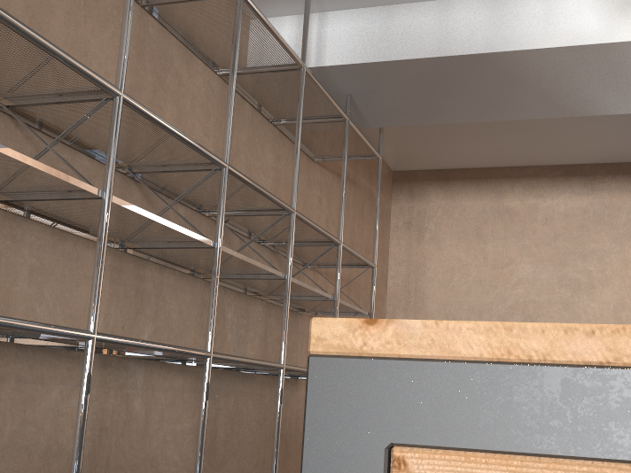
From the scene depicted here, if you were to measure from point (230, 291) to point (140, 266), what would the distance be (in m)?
0.68

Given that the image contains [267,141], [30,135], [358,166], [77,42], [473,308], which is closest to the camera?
[30,135]

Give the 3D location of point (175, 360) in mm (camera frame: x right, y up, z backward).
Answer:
(-495, -443, -2797)

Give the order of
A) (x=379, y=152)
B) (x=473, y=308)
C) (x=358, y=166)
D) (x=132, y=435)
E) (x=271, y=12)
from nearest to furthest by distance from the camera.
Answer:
(x=132, y=435) → (x=271, y=12) → (x=379, y=152) → (x=358, y=166) → (x=473, y=308)

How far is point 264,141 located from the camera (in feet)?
11.8

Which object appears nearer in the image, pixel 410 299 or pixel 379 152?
pixel 379 152

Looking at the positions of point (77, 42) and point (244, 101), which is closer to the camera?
point (77, 42)

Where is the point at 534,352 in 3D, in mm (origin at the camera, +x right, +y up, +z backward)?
(129, -68, -456)

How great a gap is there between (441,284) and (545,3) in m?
2.74

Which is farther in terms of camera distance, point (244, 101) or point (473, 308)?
point (473, 308)

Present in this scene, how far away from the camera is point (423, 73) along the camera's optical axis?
329cm

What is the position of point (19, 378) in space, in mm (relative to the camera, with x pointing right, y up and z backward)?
(-773, -373, -2075)

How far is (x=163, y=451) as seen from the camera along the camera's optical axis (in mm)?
2732

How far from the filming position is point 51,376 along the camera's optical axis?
2.19 m

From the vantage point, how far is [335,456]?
0.48 metres

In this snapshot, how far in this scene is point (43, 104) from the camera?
1961mm

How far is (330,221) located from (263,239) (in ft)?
3.27

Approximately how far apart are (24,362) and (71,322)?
21 centimetres

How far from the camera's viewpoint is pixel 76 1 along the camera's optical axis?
7.64 ft

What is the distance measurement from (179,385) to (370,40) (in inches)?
62.0

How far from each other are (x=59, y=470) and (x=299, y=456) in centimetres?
189

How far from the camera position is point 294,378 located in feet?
12.7

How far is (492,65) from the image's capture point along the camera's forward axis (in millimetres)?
3171
